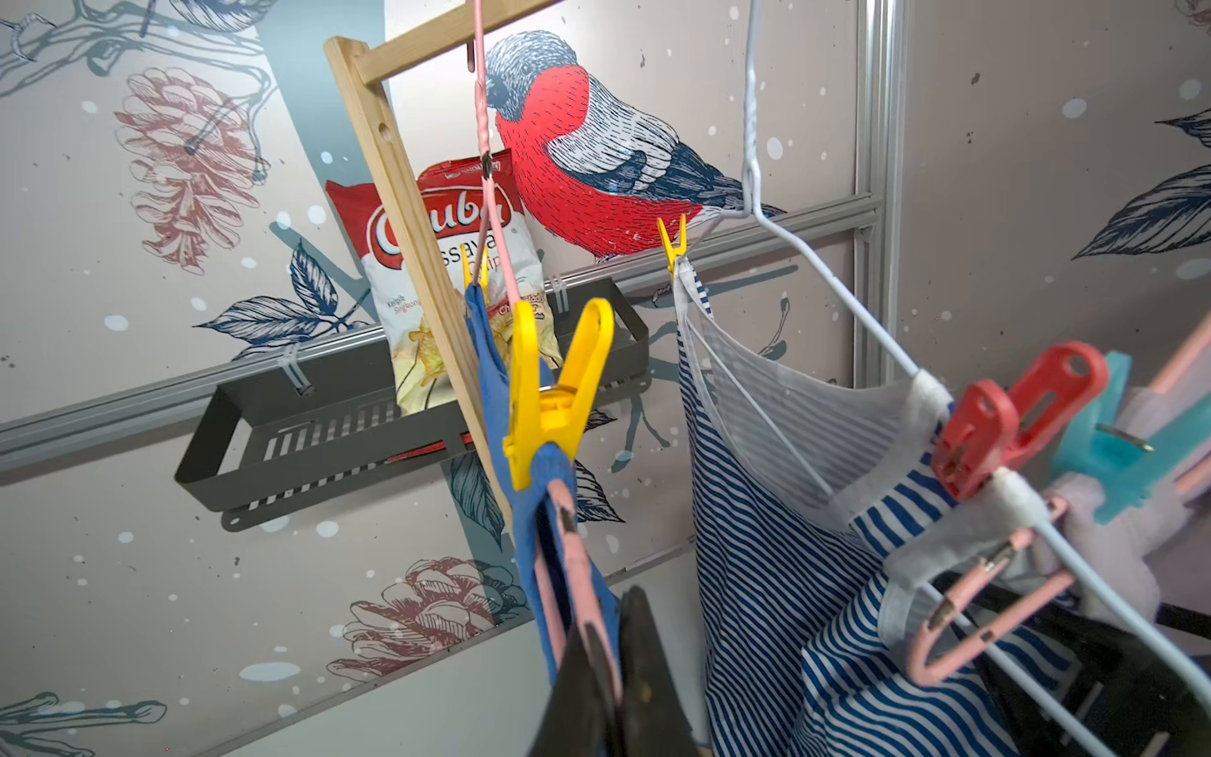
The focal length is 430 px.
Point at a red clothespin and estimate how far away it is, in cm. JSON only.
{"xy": [960, 466], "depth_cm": 14.6}
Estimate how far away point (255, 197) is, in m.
0.426
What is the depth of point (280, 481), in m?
0.342
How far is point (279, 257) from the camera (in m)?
0.447
